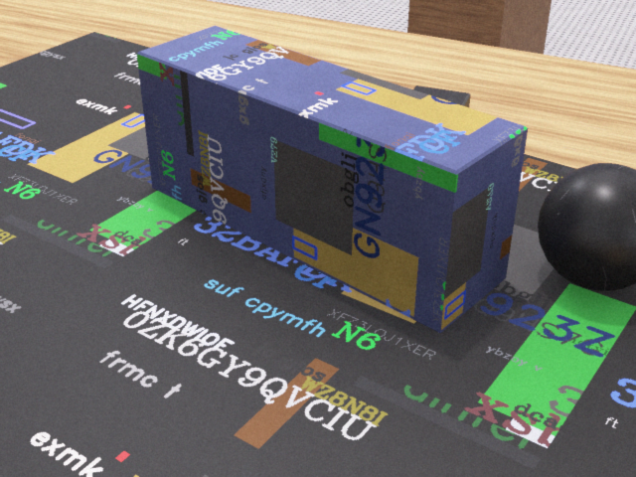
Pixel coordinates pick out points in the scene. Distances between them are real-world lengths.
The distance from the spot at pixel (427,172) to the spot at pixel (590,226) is 6 cm.
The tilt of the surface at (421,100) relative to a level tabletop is 0 degrees.
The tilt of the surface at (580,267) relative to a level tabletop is 77 degrees.
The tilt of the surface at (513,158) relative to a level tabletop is 90 degrees.
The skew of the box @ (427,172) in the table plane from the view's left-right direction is 41 degrees.
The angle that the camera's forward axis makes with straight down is 57 degrees.
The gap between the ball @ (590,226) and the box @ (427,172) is 1 cm.
